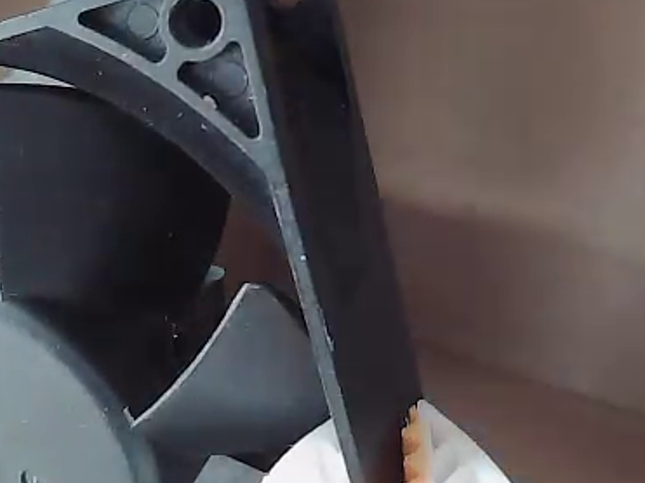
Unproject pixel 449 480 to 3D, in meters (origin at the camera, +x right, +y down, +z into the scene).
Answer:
(0.017, 0.032, 0.123)

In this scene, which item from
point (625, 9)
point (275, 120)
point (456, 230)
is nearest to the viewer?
point (275, 120)

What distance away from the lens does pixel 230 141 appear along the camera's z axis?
113mm

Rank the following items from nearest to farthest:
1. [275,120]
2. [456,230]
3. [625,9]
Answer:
[275,120], [625,9], [456,230]

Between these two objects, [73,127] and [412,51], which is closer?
[73,127]

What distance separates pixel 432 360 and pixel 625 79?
0.295ft

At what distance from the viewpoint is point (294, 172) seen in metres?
0.113

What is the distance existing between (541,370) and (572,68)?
3.13 inches

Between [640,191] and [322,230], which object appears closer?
[322,230]

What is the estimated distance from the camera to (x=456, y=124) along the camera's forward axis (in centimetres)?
25.2

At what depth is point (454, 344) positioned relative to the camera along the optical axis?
0.256 metres

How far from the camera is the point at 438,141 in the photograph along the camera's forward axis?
25.5 centimetres

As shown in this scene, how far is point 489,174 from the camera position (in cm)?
24.9

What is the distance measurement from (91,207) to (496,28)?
0.148 metres

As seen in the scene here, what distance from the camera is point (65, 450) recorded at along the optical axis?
0.428 ft

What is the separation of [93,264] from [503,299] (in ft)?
0.464

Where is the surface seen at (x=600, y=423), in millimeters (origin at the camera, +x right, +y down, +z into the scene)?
(70, 46, 231)

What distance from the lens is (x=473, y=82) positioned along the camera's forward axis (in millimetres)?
250

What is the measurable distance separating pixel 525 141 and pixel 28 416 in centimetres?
15.7

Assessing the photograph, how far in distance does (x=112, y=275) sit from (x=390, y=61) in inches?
5.69

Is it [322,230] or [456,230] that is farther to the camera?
[456,230]

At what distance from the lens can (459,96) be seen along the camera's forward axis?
252mm

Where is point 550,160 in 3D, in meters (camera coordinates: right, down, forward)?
(0.058, -0.021, 0.241)
